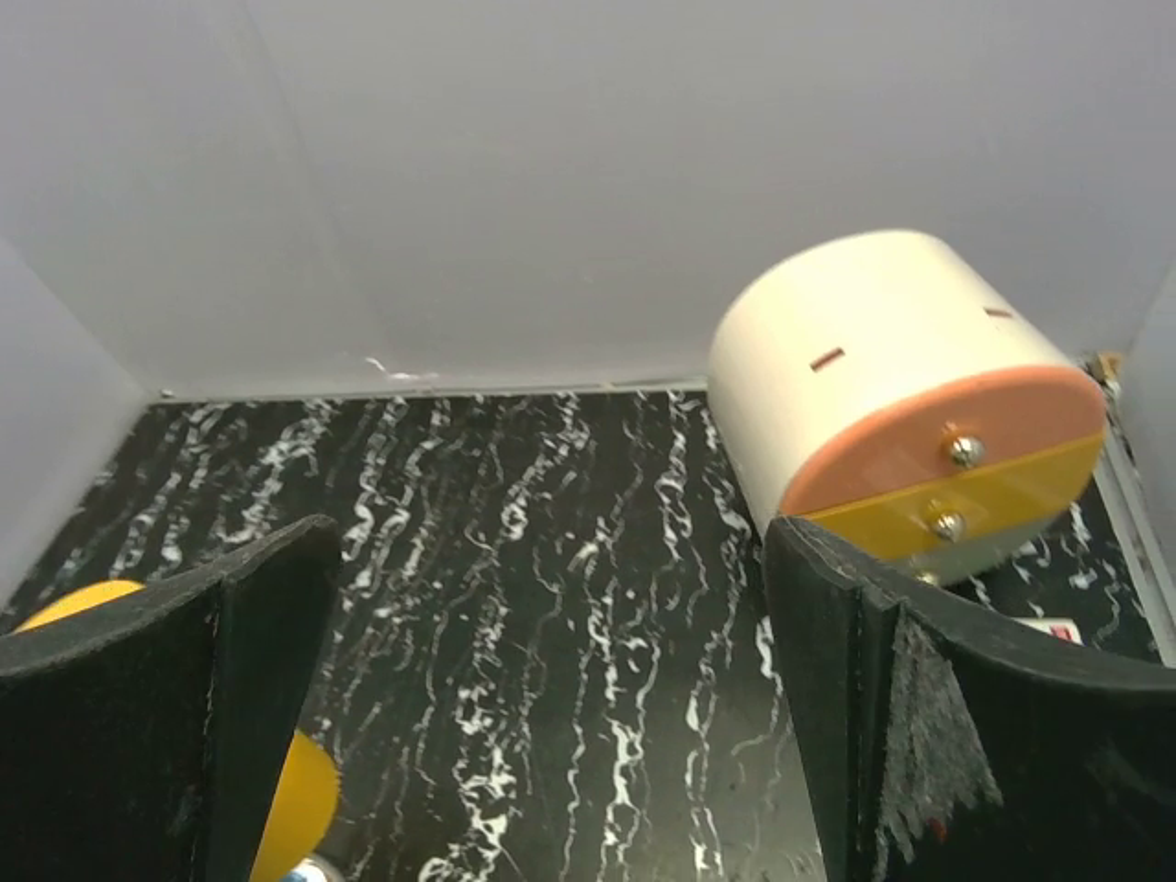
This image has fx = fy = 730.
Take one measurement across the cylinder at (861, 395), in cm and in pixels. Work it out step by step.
Physical size ≈ 28.5 cm
Endpoints: (747, 291), (1024, 545)
Size in the image = sqrt((1024 - 747)^2 + (545 - 291)^2) = 376 px
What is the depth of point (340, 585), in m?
0.715
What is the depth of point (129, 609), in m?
0.091
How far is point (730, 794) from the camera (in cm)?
52.5
